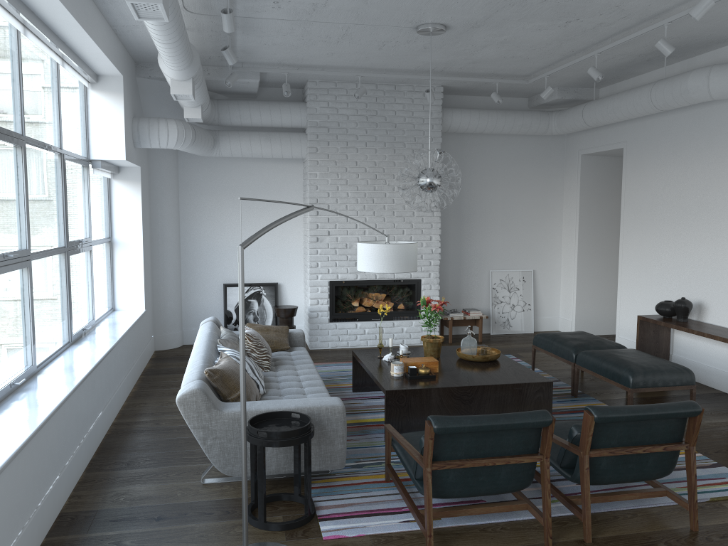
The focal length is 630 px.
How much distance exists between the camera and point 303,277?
820cm

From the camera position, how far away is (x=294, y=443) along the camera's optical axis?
10.9 ft

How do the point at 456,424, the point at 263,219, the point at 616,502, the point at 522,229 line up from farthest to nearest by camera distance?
the point at 522,229 → the point at 263,219 → the point at 616,502 → the point at 456,424

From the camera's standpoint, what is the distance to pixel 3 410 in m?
3.45

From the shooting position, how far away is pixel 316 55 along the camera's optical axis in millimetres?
6242

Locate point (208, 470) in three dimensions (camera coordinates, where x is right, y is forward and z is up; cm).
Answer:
(-96, 390, -122)

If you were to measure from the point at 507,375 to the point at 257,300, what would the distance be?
13.1 feet

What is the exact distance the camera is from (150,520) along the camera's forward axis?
136 inches

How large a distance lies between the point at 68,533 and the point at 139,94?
4923mm

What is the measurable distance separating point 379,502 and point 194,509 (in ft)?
3.45

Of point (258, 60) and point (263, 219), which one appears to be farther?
point (263, 219)

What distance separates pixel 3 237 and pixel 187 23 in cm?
2196

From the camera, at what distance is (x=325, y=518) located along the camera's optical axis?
3.45 meters

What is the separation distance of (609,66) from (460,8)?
2.68 m

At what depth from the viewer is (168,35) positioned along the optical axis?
3802 mm

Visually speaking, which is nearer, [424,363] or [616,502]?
[616,502]

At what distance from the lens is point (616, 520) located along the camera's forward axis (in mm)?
3455

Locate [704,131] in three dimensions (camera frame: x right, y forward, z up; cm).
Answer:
(332, 614, 137)

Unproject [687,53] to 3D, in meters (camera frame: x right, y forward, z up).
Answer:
(3.16, 6.15, 2.14)

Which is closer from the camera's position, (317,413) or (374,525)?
(374,525)

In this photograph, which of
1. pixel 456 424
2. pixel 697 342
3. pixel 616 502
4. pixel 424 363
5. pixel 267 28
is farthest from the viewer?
pixel 697 342

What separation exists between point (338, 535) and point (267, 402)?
90 centimetres

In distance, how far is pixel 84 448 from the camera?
162 inches
